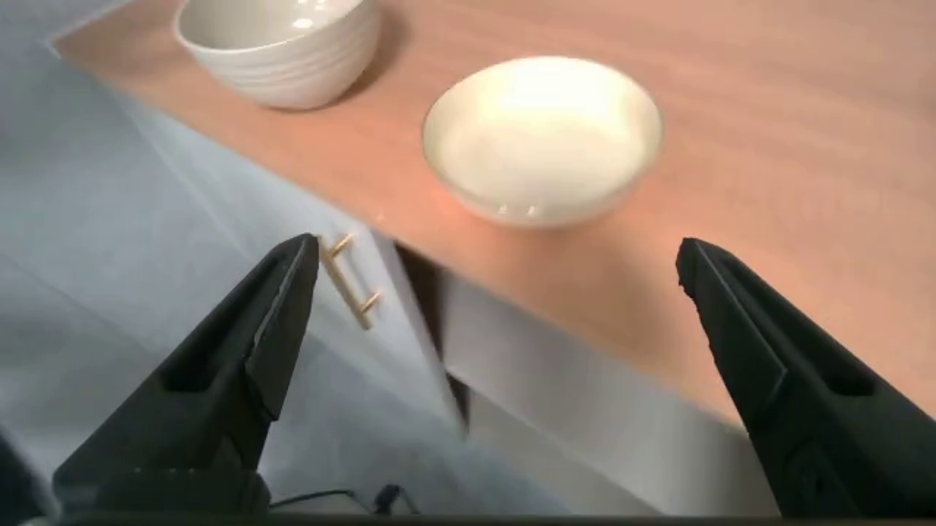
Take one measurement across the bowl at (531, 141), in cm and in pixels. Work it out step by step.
True size ~ 14.2 cm
Edge pixels: (423, 141), (660, 141)
Apparent size = 660 - 423 = 237 px
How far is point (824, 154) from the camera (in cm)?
29.9
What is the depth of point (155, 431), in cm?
6.8
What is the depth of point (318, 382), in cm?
109.0
